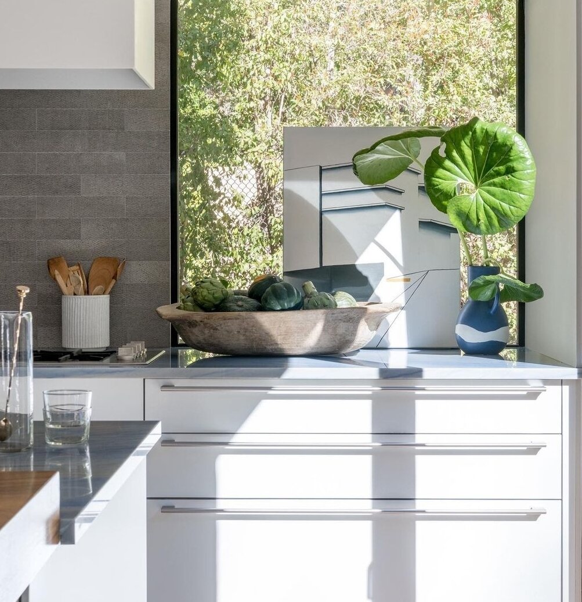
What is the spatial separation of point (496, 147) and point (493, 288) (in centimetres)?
47

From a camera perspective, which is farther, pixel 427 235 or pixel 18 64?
pixel 427 235

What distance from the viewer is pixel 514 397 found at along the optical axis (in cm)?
234

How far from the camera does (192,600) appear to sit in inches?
92.4

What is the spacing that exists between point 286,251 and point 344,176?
38 centimetres

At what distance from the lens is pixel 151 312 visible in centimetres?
301

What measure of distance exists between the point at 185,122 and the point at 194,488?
1.51 meters

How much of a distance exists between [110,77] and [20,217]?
0.85 m

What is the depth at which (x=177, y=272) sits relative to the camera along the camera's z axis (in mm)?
3059

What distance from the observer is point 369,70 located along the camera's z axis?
9.86 ft

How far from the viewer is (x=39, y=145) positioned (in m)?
2.99

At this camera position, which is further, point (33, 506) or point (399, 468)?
point (399, 468)

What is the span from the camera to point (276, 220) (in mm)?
3047

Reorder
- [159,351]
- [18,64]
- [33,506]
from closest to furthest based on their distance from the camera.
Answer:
[33,506] < [18,64] < [159,351]

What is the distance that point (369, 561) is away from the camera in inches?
91.8

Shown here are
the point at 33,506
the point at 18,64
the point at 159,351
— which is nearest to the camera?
the point at 33,506

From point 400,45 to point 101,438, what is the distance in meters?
2.26

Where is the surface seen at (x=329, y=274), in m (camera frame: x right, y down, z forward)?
(0.16, -0.11, 2.98)

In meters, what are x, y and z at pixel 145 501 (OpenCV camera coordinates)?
(-0.29, 0.40, 1.48)

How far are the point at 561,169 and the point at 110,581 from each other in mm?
1963

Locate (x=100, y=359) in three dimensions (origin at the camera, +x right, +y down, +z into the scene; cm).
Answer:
(-63, 20, 248)

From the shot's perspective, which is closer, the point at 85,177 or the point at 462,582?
the point at 462,582

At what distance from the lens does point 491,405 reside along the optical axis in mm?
2336
